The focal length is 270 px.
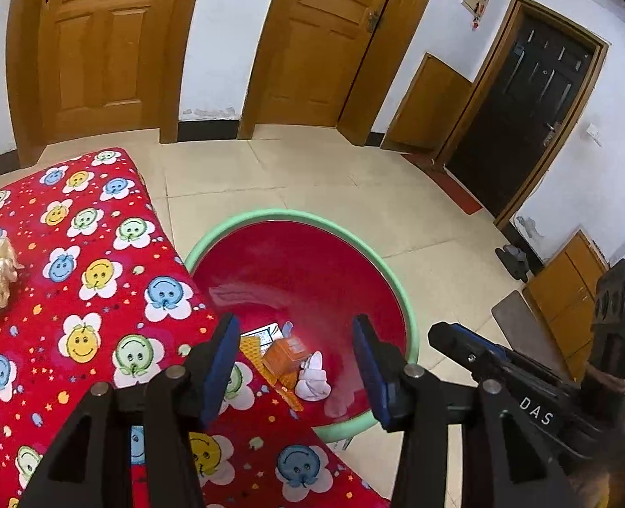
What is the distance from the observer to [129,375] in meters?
0.127

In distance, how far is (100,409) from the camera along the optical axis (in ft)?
0.160

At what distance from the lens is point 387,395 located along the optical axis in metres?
0.071

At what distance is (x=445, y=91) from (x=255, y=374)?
93.50 inches

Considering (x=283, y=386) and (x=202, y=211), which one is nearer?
(x=283, y=386)

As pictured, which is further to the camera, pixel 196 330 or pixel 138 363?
pixel 196 330

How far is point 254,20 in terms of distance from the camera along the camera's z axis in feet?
2.998

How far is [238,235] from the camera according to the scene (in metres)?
0.288

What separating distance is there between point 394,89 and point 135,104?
1661 millimetres

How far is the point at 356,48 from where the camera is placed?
148.8 cm

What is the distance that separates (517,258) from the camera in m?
1.557

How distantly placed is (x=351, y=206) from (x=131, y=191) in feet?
3.909

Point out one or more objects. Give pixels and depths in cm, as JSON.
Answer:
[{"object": "tablecloth", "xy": [94, 310], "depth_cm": 14.1}]

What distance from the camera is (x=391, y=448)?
579 mm

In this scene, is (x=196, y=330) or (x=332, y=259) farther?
(x=332, y=259)

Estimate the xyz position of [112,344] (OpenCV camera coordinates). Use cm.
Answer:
(-12.8, 5.9, 13.4)

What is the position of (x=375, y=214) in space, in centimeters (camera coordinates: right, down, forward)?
(32.7, -20.3, 137.0)

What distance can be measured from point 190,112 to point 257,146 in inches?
17.29
